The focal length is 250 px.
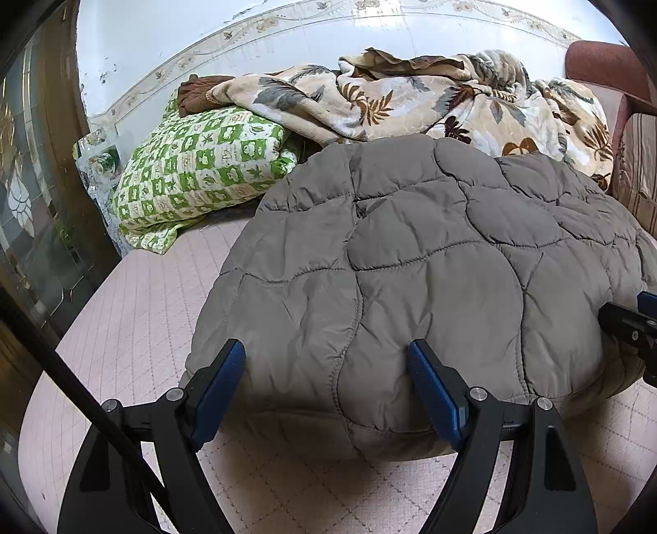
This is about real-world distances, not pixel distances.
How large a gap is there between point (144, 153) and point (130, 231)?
0.650ft

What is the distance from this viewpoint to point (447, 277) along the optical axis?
133 millimetres

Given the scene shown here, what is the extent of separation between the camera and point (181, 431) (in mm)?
54

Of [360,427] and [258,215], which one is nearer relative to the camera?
[360,427]

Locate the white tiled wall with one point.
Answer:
(288, 45)

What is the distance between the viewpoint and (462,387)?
0.246 feet

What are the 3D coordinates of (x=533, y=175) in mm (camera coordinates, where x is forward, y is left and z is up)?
(203, -238, 114)

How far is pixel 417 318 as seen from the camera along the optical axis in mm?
124

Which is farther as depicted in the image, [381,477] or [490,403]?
[381,477]

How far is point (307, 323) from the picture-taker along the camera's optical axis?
0.14m

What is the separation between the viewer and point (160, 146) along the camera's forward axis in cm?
41.6

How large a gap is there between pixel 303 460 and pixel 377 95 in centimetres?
57.9

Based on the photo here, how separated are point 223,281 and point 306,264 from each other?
0.07 m

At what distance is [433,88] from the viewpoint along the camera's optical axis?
376 millimetres

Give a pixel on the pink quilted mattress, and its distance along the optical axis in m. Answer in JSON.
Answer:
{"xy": [136, 329], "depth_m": 0.295}

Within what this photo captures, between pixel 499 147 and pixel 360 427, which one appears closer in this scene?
pixel 360 427

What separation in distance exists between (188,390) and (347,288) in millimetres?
107

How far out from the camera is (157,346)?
0.26 meters

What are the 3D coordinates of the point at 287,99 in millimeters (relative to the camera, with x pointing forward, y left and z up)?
(352, 68, 295)
